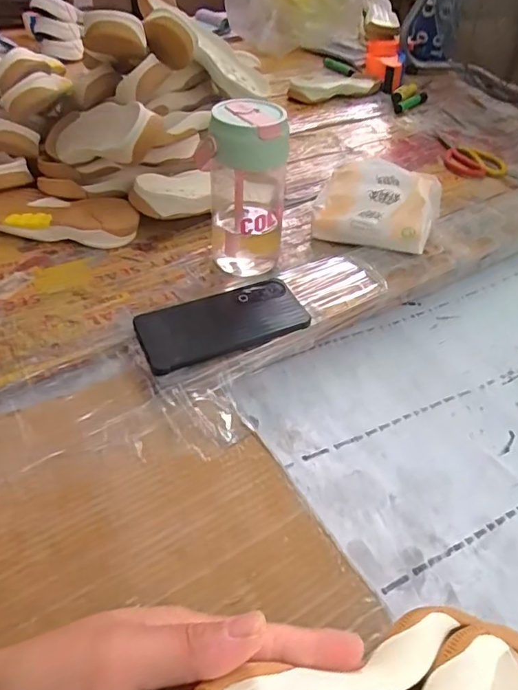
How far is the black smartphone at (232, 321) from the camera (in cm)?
51.9
